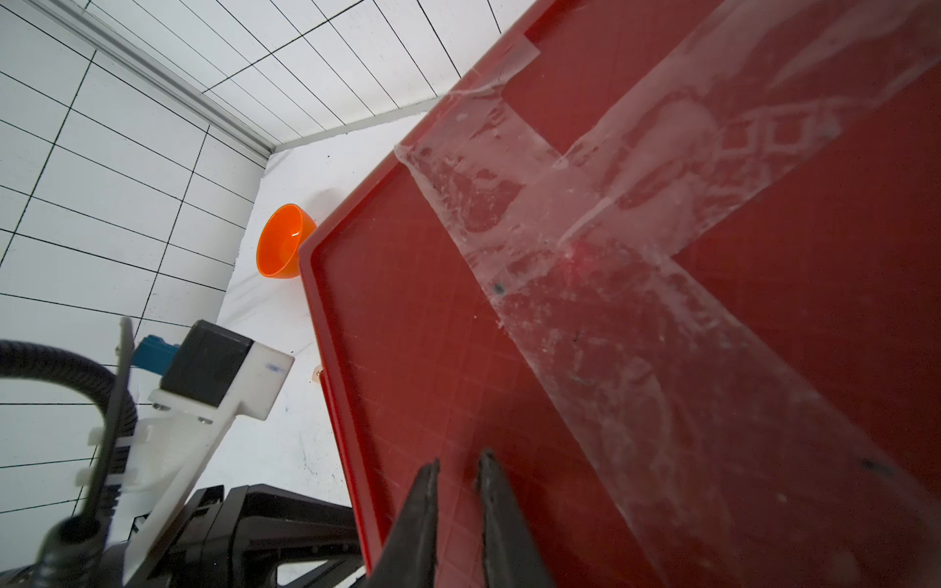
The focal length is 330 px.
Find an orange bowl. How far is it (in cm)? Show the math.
Pixel: (289, 227)
Opposite edges: (271, 277), (297, 206)
Apparent size = √((297 − 271)² + (277 − 206)²) = 76 px
Physical size ≈ 11.1 cm
Depth = focal length × physical size / apparent size = 330 × 11.1 / 76 = 48.2 cm
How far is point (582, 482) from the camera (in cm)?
9.4
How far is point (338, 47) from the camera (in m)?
0.470
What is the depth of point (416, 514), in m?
0.073
